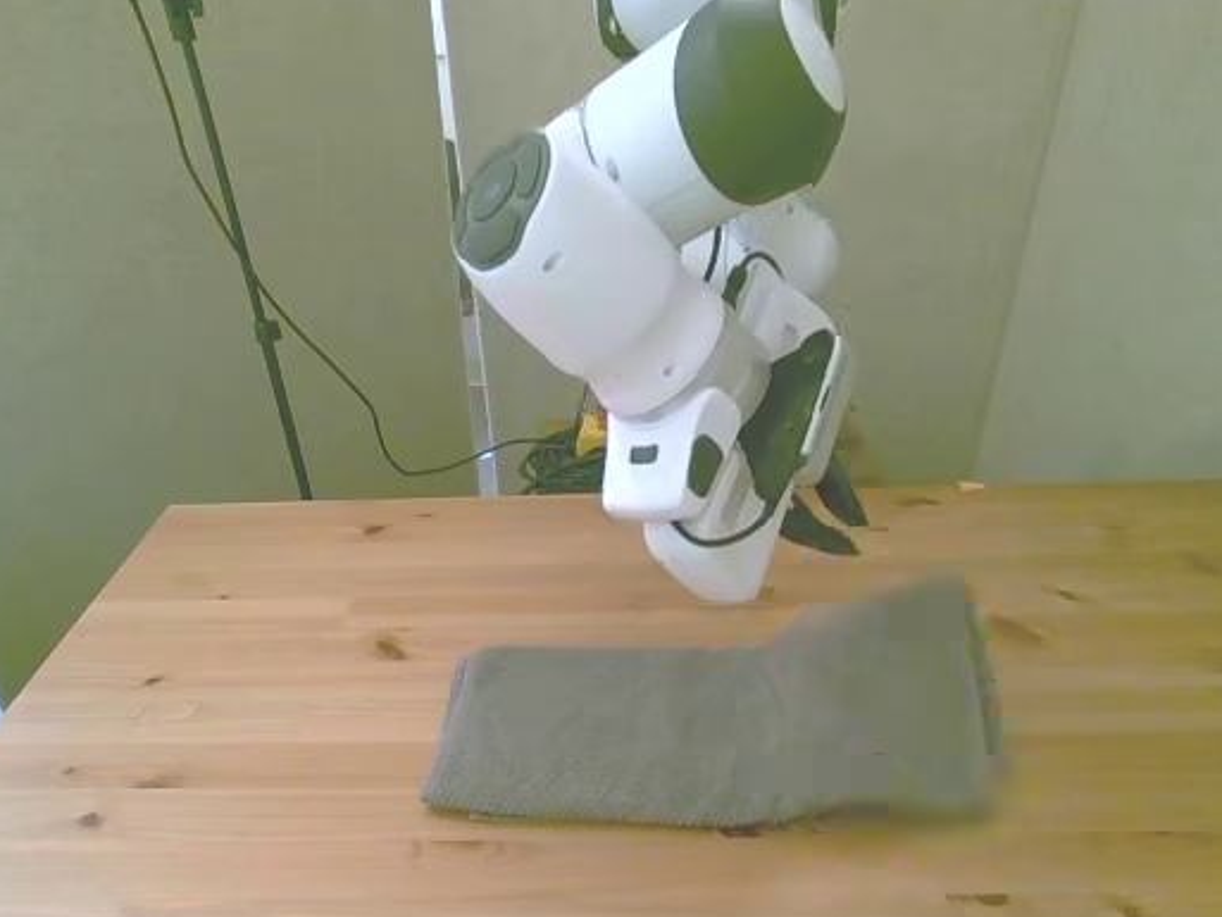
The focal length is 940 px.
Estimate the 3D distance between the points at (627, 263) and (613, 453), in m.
0.121
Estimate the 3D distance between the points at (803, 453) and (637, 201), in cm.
19.8
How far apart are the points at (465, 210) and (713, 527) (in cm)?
21.5
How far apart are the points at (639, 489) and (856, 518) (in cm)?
20.4
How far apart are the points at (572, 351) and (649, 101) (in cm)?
12.7
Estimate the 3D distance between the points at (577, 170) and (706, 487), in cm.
17.3
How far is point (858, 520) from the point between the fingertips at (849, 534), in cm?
1.3
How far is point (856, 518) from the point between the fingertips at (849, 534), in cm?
1.5
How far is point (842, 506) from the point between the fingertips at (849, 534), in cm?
2.9
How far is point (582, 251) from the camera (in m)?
0.439
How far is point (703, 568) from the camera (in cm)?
53.4
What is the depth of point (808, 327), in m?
0.590
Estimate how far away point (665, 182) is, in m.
0.477
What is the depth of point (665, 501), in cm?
50.4
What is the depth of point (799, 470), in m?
0.615
